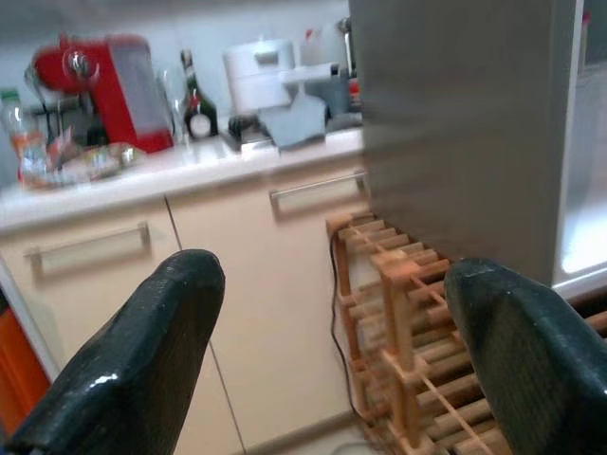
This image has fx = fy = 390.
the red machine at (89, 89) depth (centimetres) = 89.5
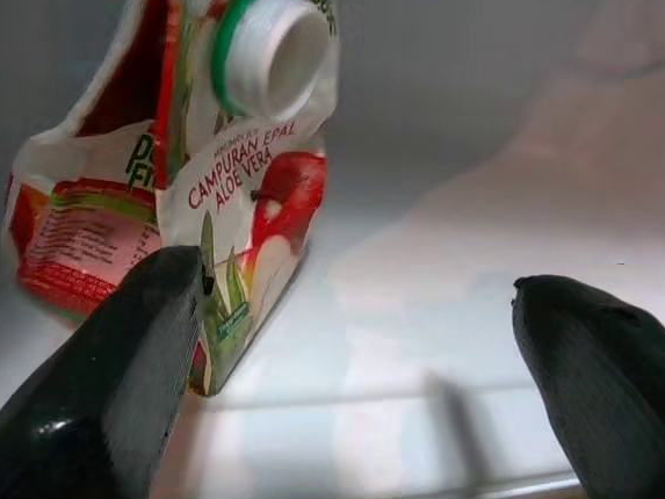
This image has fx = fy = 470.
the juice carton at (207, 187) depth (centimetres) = 10.2
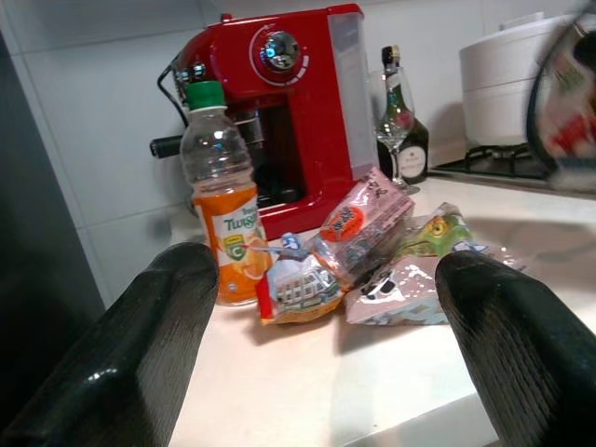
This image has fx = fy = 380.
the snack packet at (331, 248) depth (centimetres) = 25.2
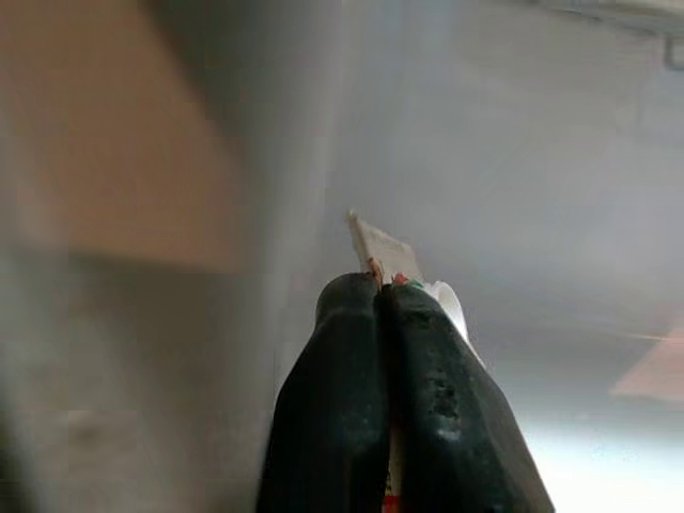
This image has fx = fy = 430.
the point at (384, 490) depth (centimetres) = 5.9
